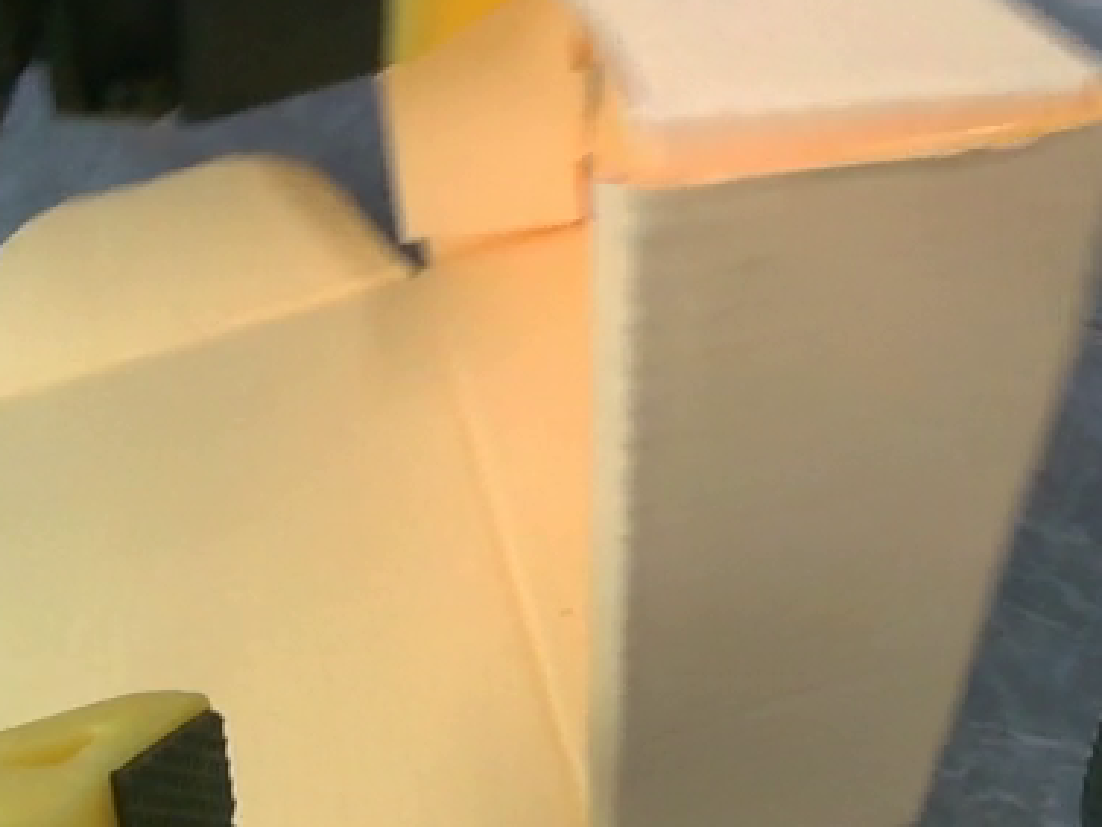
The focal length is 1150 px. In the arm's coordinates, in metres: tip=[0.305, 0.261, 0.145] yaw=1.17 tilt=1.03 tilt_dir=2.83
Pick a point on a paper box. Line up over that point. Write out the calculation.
Paper box: pixel (565, 550)
Spot straight below the gripper: (694, 803)
Error right in the picture ~ -0.025 m
Error up in the picture ~ 0.045 m
Picture right, in the arm's axes = (cos(yaw), sin(yaw)) = (cos(1.17), sin(1.17)) = (0.390, 0.921)
Picture up, in the arm's axes = (-sin(yaw), cos(yaw)) = (-0.921, 0.390)
Move = error right * picture right + error up * picture up = -0.025 * (0.390, 0.921) + 0.045 * (-0.921, 0.390) = (-0.051, -0.005) m
Goal = tip + move = (0.305, 0.261) + (-0.051, -0.005) = (0.254, 0.256) m
Length of the move = sqrt((-0.051)**2 + (-0.005)**2) = 0.051 m
Lined up before the move (within 0.02 m)? 0.051 >= 0.02, so no
